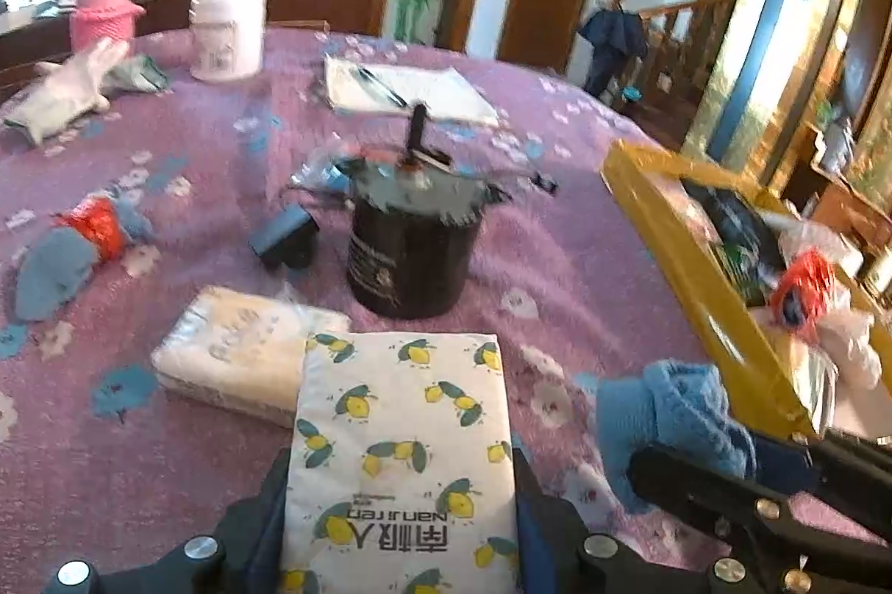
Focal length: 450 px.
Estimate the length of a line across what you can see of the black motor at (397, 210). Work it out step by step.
Real size: about 7.8 cm
Opposite edges: (347, 157), (466, 282)
Size in pixels = sqrt((466 - 347)^2 + (282 - 157)^2) = 173 px
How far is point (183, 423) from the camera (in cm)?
15.0
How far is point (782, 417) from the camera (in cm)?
15.5
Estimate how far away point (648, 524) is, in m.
0.146
